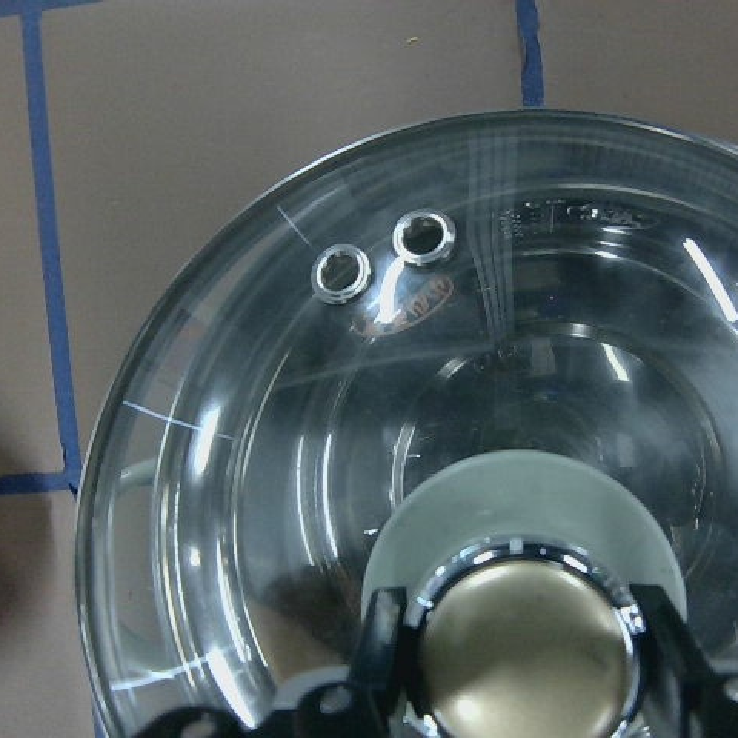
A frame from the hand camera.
**Question:** I need to know whether the knob seen at [523, 648] is less than 5cm from the hand's fingertips.
A. No B. Yes
**Answer:** B

